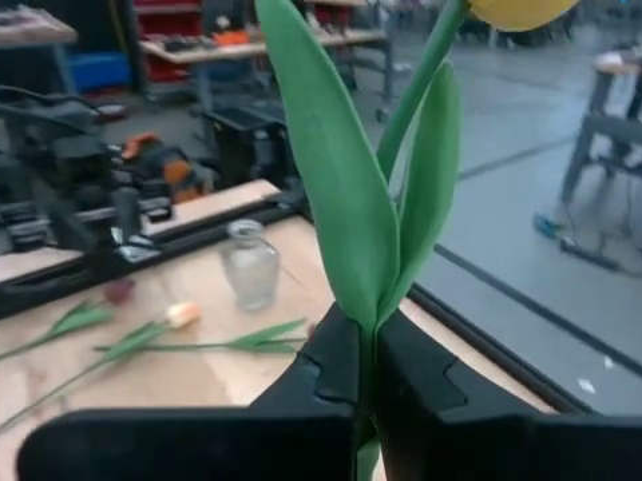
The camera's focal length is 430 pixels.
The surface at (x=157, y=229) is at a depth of 81.7 centimetres.
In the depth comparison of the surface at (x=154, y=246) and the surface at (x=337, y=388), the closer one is the surface at (x=337, y=388).
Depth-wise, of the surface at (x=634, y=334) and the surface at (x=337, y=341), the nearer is the surface at (x=337, y=341).
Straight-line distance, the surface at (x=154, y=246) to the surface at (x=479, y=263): 178.7 centimetres.
